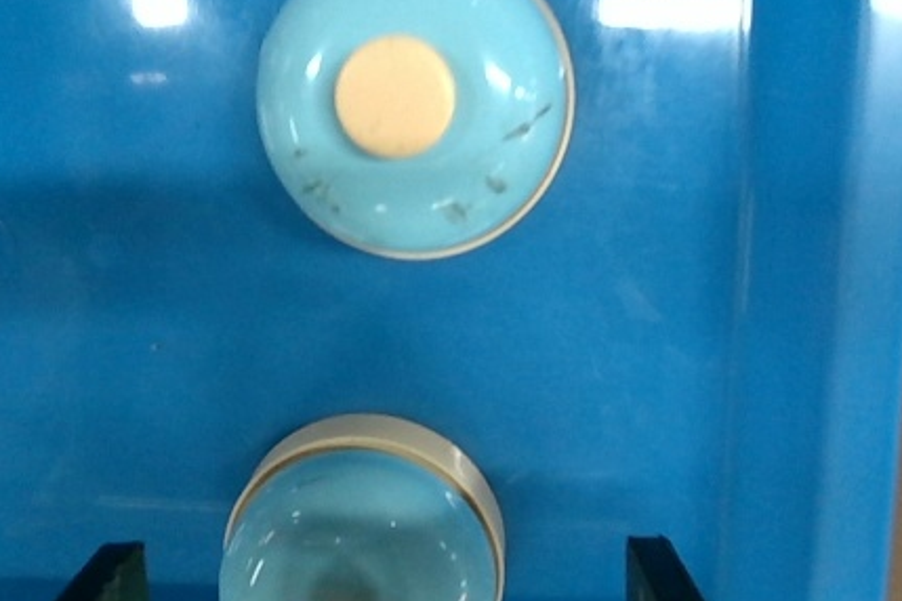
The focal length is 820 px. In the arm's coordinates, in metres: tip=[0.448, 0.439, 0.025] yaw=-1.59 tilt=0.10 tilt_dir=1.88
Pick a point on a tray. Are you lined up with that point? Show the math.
Tray: at (53, 305)
Where the gripper would land: (386, 553)
Gap right in the image ≈ -0.082 m
Gap up in the image ≈ 0.044 m
Image right, in the arm's axes = (cos(yaw), sin(yaw)) = (cos(-1.59), sin(-1.59)) = (-0.019, -1.000)
Image up, in the arm's axes = (-sin(yaw), cos(yaw)) = (1.000, -0.019)
Move = gap right × image right + gap up × image up = -0.082 × (-0.019, -1.000) + 0.044 × (1.000, -0.019) = (0.046, 0.081) m
Target = tip + move = (0.448, 0.439) + (0.046, 0.081) = (0.494, 0.520) m
Distance to move = √(0.046² + 0.081²) = 0.093 m
Lined up (within 0.02 m)? 0.093 ≥ 0.02, so no
